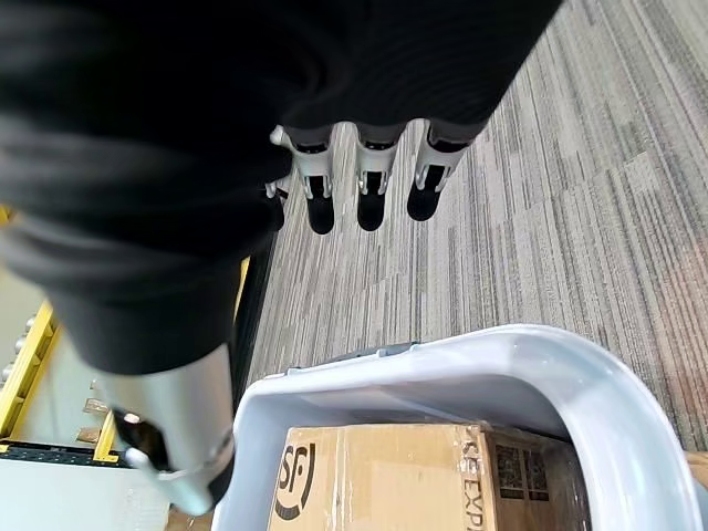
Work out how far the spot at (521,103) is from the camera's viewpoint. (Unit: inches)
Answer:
29.4
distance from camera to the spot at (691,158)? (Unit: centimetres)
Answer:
46.3
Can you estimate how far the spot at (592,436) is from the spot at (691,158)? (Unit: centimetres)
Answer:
57.7
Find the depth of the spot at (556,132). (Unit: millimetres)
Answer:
652
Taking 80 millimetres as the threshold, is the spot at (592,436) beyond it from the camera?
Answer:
Yep.
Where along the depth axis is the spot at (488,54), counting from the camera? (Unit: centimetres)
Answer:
6.7
